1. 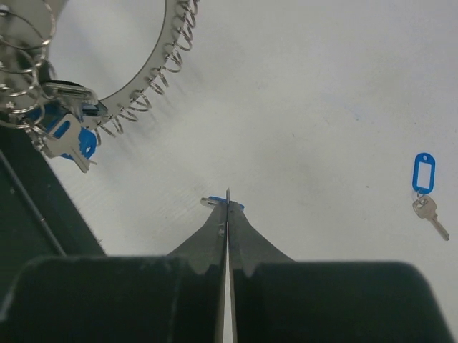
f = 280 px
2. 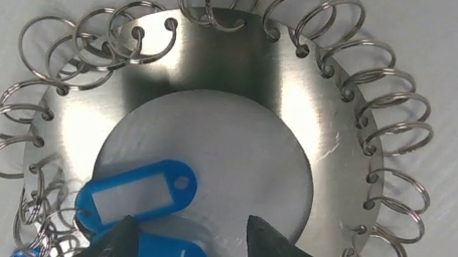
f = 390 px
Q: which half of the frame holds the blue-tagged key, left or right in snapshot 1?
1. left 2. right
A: 2. right
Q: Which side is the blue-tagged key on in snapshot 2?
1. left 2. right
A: 1. left
